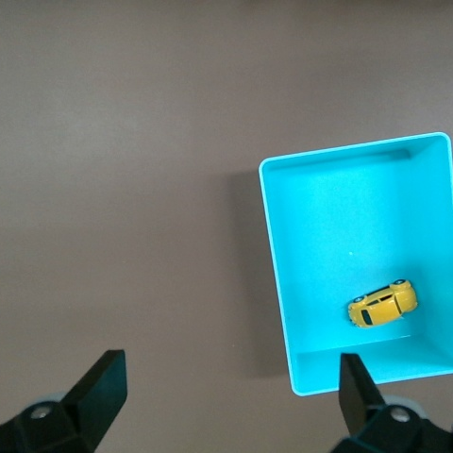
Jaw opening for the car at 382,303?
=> I'd put it at 4.9 centimeters.
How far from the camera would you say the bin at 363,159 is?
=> Maybe 55.0 centimeters.
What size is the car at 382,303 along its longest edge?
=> around 10.6 centimeters
